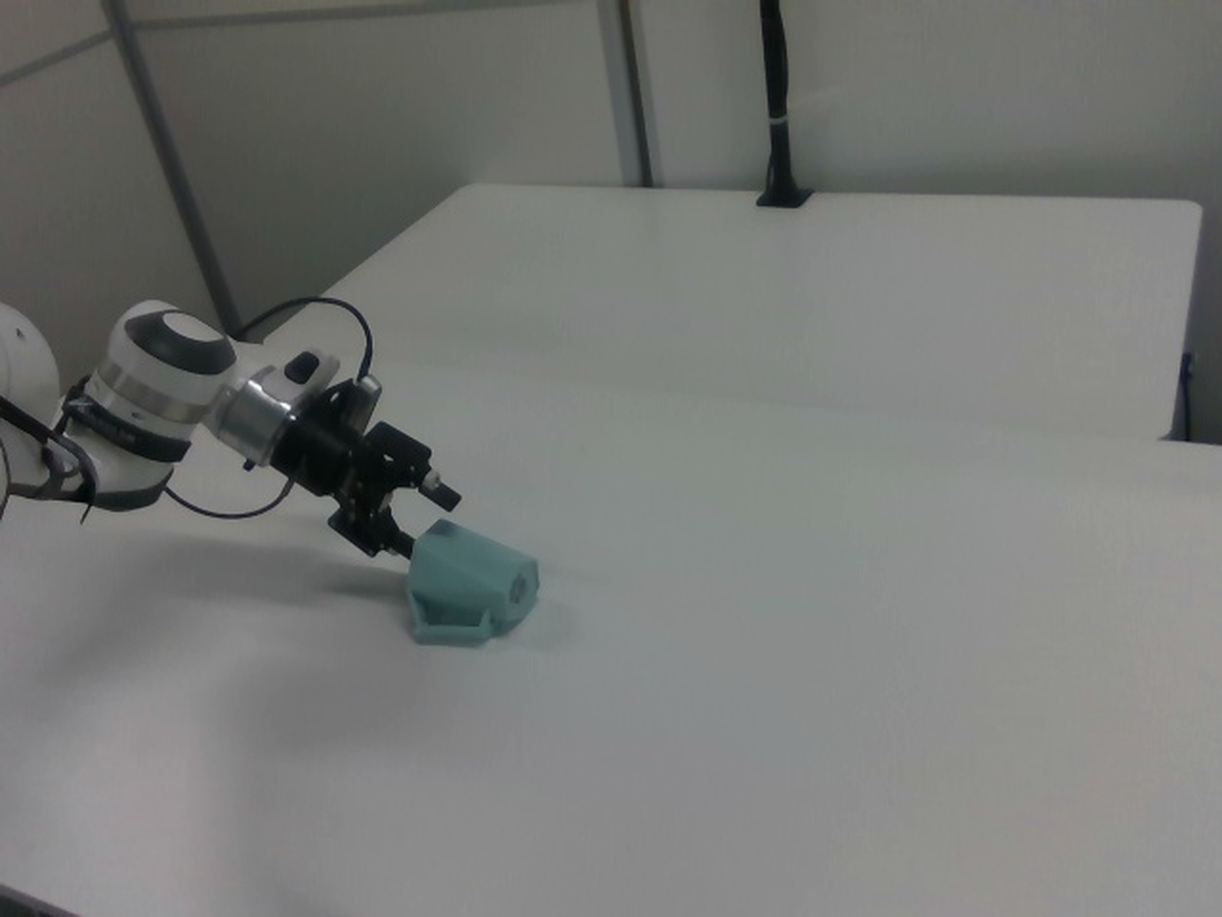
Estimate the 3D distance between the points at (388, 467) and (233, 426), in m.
0.146
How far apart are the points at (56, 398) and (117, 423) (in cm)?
16.9
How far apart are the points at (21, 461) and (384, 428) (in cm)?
32.1
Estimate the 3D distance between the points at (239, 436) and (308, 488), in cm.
7.9
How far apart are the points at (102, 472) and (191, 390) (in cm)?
10.2
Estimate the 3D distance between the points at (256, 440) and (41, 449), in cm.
24.0
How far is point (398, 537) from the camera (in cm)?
114.5
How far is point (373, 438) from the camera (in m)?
1.065
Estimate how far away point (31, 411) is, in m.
0.798
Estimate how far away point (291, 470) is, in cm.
109.3
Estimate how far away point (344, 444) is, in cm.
108.9
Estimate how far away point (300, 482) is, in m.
1.098
